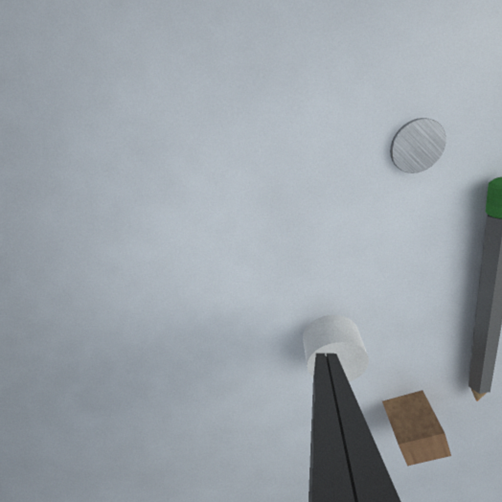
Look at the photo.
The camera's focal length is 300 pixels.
What is the lateral distance, with direction, from the gripper tips to the block in centimeters?
5.7 cm right
Are the gripper and the coin at [418, 145] aligned to within 4 cm?
no
In gripper coordinates, how is the pencil offset from the fingertips in centimeters?
7.1 cm right / 2.3 cm up / 2.4 cm forward
Along the tool's pointing axis, how far past the tip is the cap at [337, 341] in centimeters?
roughly 1.5 cm
How far should the hand move laterally to line up with the cap at [337, 341] in centimeters?
0.9 cm right
What's the horizontal offset of point [399, 192] from the tool tip in this view in centimeters?
2.9 cm right
